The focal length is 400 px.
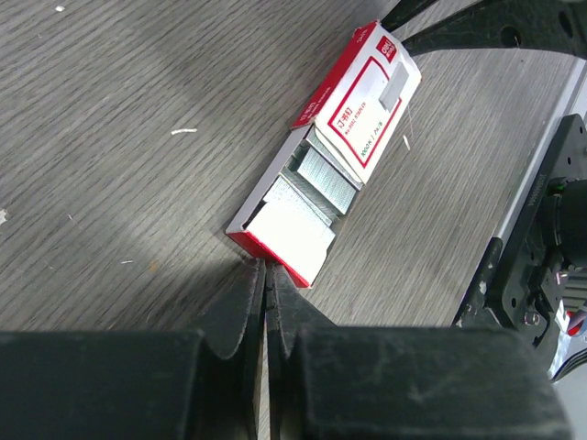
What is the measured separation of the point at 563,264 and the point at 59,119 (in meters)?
0.32

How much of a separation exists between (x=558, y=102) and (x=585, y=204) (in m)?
0.12

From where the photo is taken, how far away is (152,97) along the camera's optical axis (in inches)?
5.16

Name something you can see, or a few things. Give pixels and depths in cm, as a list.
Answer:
- staple strips [323,175]: 15.7 cm
- red-and-white staple box [359,110]: 16.7 cm

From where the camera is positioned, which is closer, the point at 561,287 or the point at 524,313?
the point at 524,313

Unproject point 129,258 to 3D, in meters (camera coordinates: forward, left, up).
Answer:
(0.124, 0.052, -0.012)

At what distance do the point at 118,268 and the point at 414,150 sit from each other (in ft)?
0.53

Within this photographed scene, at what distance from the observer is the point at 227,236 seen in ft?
0.48

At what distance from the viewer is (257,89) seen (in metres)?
0.16

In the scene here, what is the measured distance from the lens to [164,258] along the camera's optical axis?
0.13 m

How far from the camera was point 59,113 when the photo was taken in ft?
0.37

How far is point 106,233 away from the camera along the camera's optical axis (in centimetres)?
12.0

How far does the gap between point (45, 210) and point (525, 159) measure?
0.31 metres

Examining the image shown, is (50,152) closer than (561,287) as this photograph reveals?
Yes

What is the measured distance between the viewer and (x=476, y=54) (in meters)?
0.26

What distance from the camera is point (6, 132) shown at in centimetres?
10.5

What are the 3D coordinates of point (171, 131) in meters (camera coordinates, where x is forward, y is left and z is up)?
(0.134, 0.042, 0.031)

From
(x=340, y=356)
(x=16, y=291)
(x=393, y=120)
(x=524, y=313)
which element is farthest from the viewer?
(x=524, y=313)
